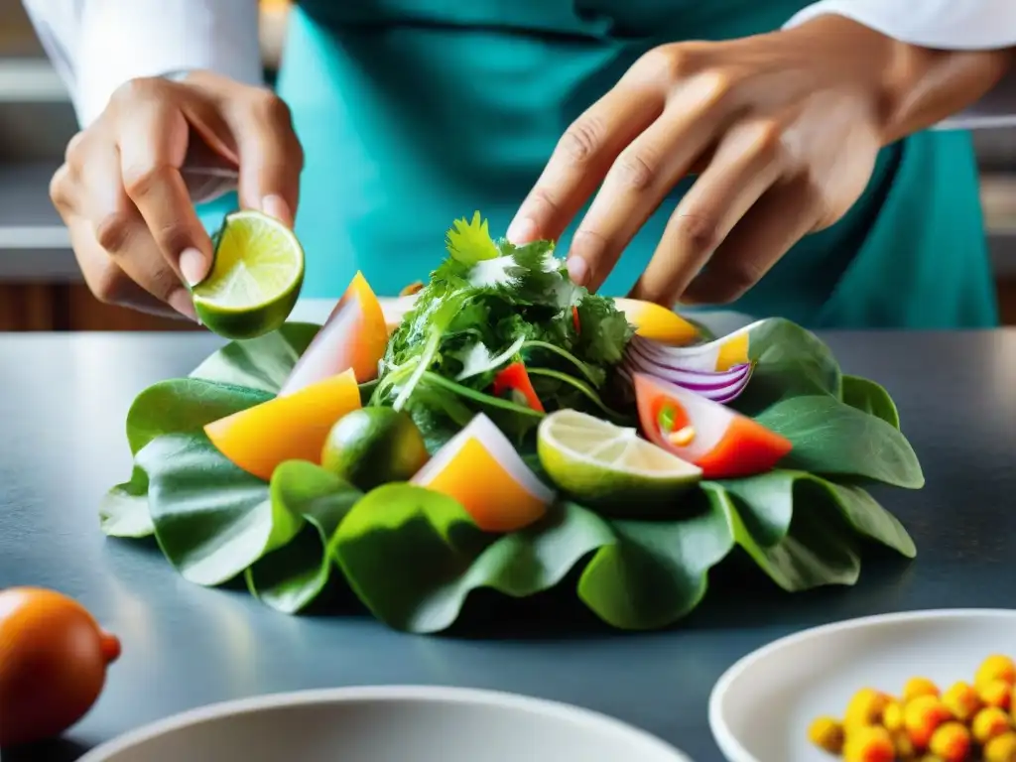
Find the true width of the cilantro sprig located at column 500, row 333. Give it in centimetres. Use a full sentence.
A gripper closing on the cilantro sprig located at column 500, row 333 needs an opening of about 8.5 centimetres.
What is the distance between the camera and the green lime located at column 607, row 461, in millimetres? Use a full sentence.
The green lime located at column 607, row 461 appears at a camera distance of 654 millimetres.
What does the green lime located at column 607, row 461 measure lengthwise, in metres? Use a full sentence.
At full length, the green lime located at column 607, row 461 measures close to 0.054 metres.
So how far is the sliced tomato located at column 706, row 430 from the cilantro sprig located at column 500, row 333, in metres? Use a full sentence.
The distance from the sliced tomato located at column 706, row 430 to the cilantro sprig located at column 500, row 333 is 0.083 metres.
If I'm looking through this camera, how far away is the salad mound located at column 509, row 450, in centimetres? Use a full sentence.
The distance from the camera to the salad mound located at column 509, row 450 is 64.4 centimetres.
